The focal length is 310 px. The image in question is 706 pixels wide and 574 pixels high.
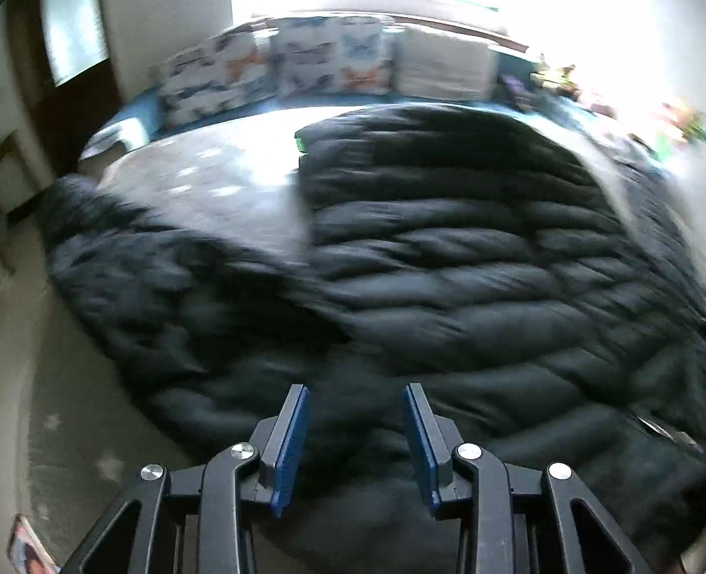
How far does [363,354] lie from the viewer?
0.603ft

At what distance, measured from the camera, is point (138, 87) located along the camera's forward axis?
4.138ft

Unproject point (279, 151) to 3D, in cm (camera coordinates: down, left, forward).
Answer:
(-20.7, 11.2, 43.5)

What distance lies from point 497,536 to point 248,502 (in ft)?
0.189

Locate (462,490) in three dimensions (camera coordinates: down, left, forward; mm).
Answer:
(51, -28, 62)

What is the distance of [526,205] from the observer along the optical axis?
304 mm

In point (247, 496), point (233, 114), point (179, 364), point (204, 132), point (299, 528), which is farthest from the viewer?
point (233, 114)

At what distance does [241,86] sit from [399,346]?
1914 mm

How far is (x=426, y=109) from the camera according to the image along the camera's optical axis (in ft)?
1.008

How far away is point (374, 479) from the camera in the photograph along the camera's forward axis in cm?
14.4

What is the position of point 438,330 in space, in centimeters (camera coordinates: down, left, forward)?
(2.9, -5.7, 20.3)

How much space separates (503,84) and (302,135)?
7.756 feet

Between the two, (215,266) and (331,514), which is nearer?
(331,514)

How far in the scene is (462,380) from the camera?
182mm

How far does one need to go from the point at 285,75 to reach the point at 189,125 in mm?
647

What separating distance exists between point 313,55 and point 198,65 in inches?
26.67

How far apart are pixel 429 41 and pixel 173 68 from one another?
1559mm

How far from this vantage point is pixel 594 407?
0.171 metres

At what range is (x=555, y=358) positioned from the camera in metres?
0.192

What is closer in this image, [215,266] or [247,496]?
[247,496]

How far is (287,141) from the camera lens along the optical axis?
0.457 m

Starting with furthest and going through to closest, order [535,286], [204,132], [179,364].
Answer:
1. [204,132]
2. [535,286]
3. [179,364]

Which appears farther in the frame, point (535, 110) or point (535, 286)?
point (535, 110)
